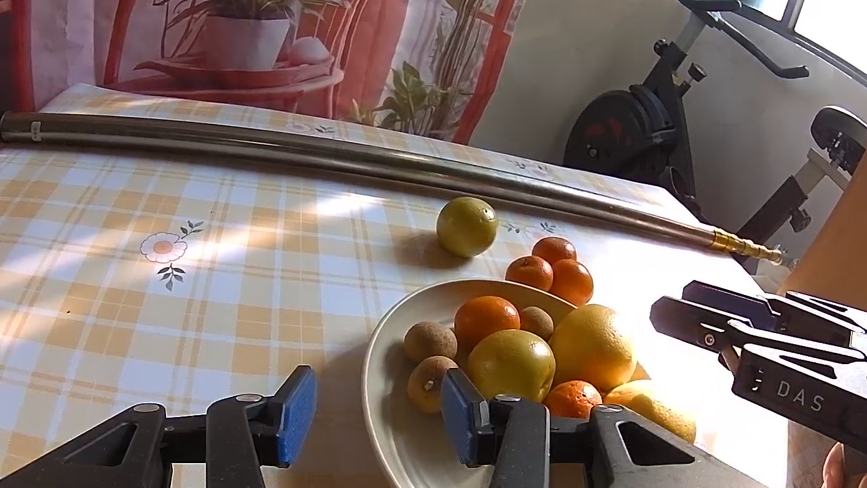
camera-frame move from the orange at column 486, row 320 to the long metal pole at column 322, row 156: 10.8 cm left, 12.5 cm up and 13.6 cm forward
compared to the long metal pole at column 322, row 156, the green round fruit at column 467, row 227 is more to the right in this shot.
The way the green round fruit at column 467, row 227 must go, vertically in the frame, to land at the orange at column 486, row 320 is down.
